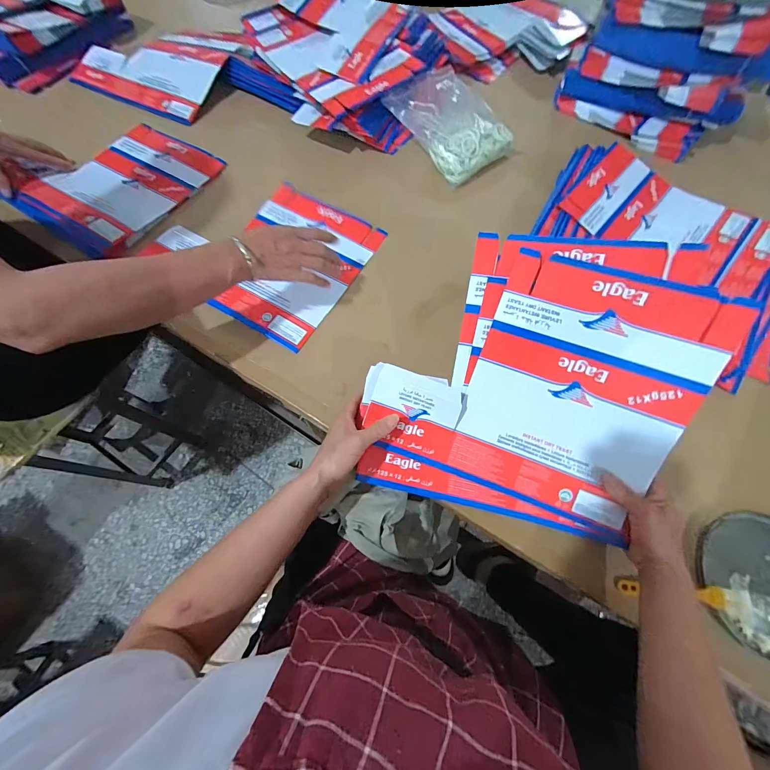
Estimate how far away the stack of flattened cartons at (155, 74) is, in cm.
79.2
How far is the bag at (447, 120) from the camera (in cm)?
71.6
